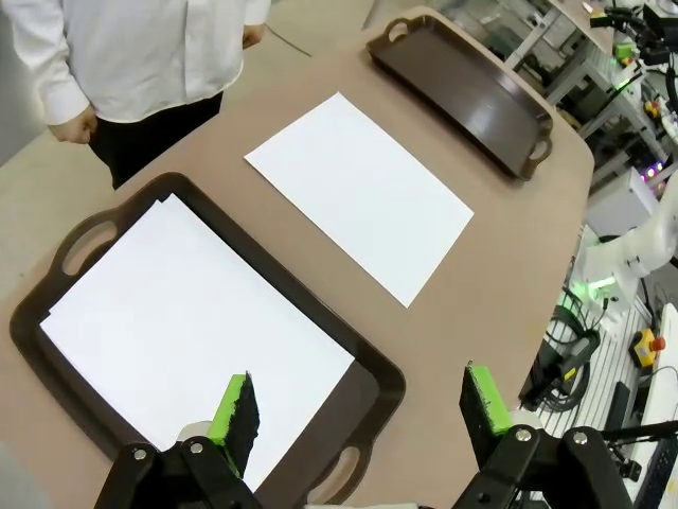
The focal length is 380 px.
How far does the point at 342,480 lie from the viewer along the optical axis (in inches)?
15.12

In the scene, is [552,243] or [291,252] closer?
[291,252]

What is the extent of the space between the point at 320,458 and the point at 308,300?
0.18 meters

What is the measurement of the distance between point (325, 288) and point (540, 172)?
538 millimetres

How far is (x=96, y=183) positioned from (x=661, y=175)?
301.2 centimetres

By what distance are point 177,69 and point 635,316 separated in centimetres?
129.7

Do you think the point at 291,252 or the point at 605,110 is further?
the point at 605,110

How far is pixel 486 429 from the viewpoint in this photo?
10.3cm

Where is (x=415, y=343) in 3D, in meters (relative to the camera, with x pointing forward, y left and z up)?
(0.482, -0.091, -0.090)

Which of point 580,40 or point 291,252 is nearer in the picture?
point 291,252

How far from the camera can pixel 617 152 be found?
191.6 centimetres

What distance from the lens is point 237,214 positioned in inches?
18.07

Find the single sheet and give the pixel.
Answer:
(360,197)

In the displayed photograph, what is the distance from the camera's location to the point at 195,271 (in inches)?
16.39

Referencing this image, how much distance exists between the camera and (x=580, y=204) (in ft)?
2.37

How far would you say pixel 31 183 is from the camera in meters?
1.15

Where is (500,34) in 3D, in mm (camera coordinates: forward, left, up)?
(1960, -988, 1516)

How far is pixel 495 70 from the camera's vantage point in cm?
74.1
